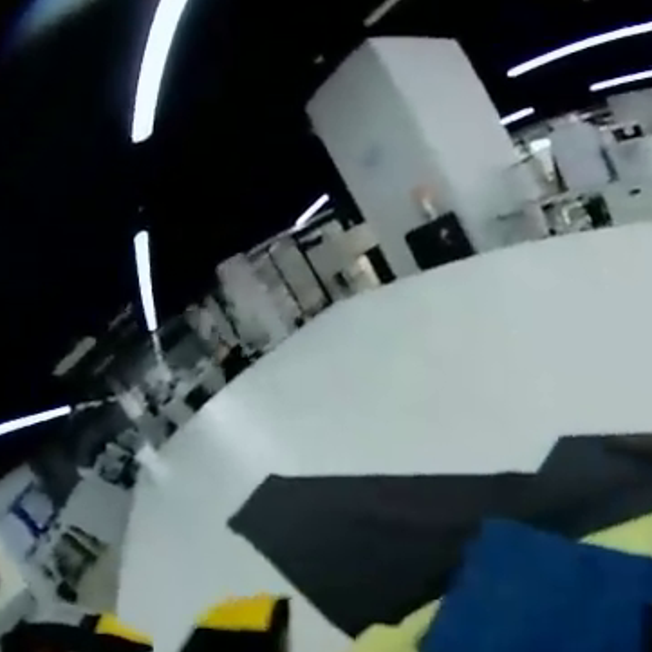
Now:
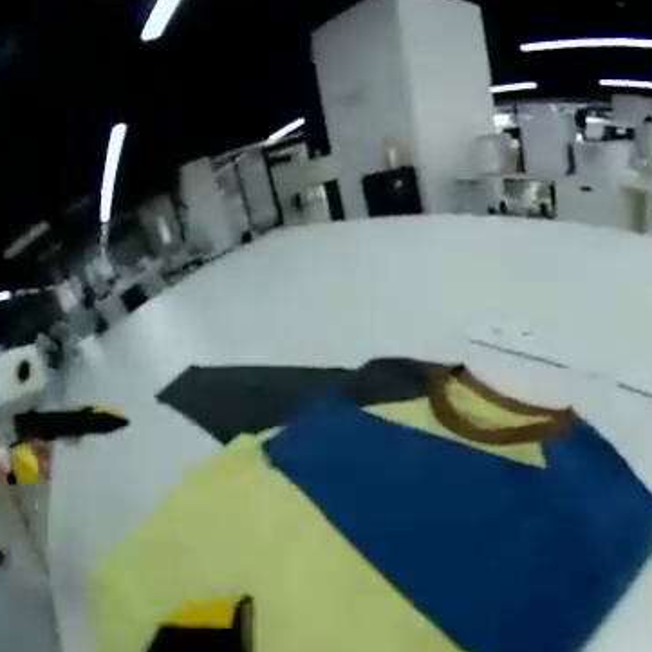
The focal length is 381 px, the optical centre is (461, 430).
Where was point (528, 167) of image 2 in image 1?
[569, 183]
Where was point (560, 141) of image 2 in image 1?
[593, 149]
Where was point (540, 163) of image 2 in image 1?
[581, 176]
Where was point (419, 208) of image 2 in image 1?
[471, 251]
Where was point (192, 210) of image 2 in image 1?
[239, 306]
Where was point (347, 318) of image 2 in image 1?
[482, 384]
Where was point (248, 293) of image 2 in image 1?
[322, 376]
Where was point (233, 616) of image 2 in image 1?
on the gripper
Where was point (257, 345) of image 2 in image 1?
[357, 444]
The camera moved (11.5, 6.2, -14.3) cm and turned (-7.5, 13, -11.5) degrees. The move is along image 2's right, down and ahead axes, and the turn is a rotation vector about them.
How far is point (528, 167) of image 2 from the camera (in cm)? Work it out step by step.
In image 1: (569, 183)
Lens distortion: too large to triangulate
Estimated depth ≈ 192.7 cm
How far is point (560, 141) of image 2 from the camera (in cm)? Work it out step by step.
In image 1: (593, 149)
Lens distortion: too large to triangulate
Estimated depth ≈ 171.0 cm
